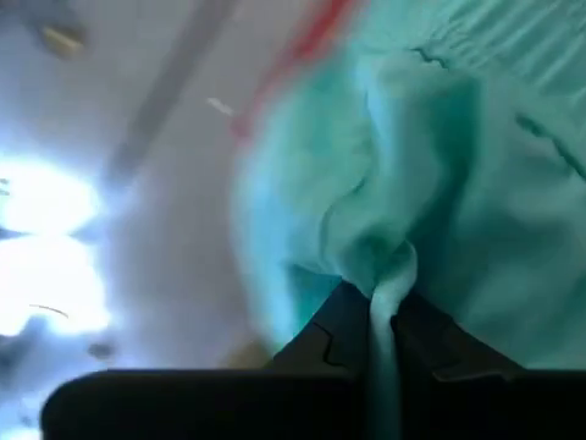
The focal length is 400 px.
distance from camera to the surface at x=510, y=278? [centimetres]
10.7 centimetres
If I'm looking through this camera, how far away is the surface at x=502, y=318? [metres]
0.104 metres
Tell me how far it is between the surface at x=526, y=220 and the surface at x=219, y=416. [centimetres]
10.7 centimetres
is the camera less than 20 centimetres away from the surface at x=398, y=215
yes
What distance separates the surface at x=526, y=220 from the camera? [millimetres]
109 millimetres
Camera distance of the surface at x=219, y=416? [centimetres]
3.5 centimetres
